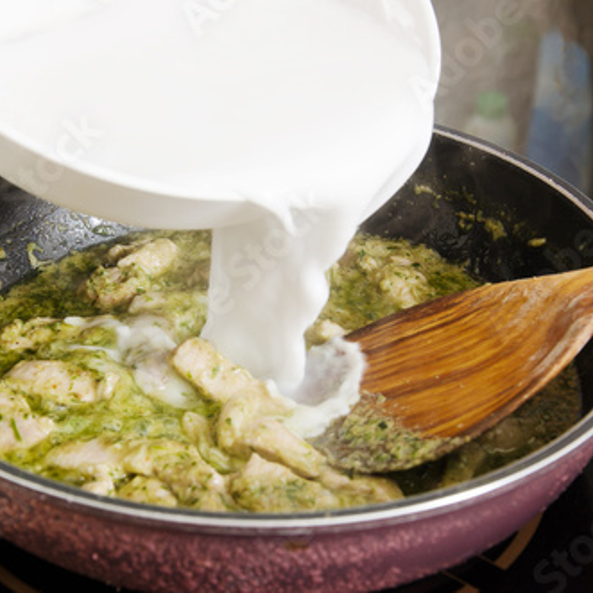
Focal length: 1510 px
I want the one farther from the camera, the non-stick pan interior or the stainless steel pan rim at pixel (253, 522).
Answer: the non-stick pan interior
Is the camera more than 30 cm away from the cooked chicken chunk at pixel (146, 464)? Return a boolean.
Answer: true
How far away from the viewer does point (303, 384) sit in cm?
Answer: 58.1 cm
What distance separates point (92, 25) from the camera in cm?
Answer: 54.7 cm
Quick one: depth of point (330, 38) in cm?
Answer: 55.6 cm
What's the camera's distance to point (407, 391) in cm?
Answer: 55.6 cm
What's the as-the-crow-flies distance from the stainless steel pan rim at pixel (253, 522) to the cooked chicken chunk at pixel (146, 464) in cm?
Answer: 9.7 cm
